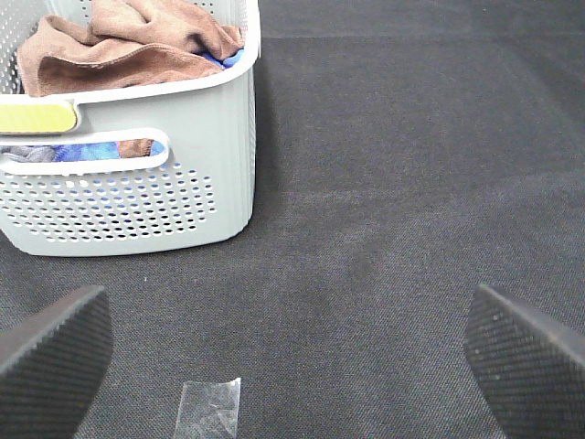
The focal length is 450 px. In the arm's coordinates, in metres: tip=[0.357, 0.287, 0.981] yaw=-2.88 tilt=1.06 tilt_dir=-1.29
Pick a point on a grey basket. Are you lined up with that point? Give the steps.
Grey basket: pixel (214, 165)
Spot straight below the gripper: below the image
Gap right in the image ≈ -0.061 m
Gap up in the image ≈ 0.194 m
Image right, in the arm's axes = (cos(yaw), sin(yaw)) = (cos(-2.88), sin(-2.88)) = (-0.966, -0.259)
Image up, in the arm's axes = (-sin(yaw), cos(yaw)) = (0.259, -0.966)
Move = gap right × image right + gap up × image up = -0.061 × (-0.966, -0.259) + 0.194 × (0.259, -0.966) = (0.109, -0.172) m
Target = tip + move = (0.357, 0.287) + (0.109, -0.172) = (0.466, 0.115) m
Distance to move = √(0.109² + (-0.172)²) = 0.204 m
Lined up (within 0.02 m)? 0.204 ≥ 0.02, so no
